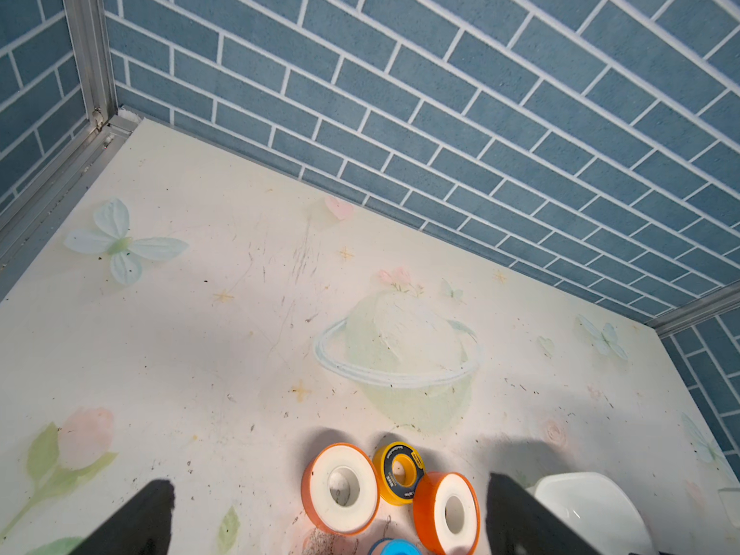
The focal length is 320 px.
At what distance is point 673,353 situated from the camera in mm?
823

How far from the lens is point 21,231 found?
310mm

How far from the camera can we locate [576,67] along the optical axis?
467 millimetres

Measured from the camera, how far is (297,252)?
45.0 cm

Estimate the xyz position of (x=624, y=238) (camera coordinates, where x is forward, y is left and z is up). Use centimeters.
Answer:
(68.6, -46.9, 6.6)

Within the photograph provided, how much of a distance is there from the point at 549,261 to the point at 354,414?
22.06 inches

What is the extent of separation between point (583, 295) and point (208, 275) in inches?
31.86

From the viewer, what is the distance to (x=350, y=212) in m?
0.553

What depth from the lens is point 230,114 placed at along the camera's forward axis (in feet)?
1.615

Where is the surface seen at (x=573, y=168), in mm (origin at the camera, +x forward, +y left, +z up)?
(570, -312, 158)

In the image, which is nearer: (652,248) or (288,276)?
(288,276)

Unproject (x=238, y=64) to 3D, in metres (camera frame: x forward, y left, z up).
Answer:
(0.448, 0.187, 0.276)

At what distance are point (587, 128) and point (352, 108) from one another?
338mm

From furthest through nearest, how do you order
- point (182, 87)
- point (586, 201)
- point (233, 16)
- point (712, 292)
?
point (712, 292)
point (586, 201)
point (182, 87)
point (233, 16)

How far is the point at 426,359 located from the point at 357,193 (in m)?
0.301

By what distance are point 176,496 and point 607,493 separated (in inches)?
18.06

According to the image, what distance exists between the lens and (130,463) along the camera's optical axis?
9.36 inches

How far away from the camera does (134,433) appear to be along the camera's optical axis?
0.250 m

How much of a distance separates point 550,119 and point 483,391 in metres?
0.373

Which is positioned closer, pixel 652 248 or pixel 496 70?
pixel 496 70

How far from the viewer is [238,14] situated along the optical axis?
16.13 inches

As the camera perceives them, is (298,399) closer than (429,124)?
Yes

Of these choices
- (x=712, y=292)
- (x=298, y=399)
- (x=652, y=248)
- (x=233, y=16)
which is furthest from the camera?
(x=712, y=292)
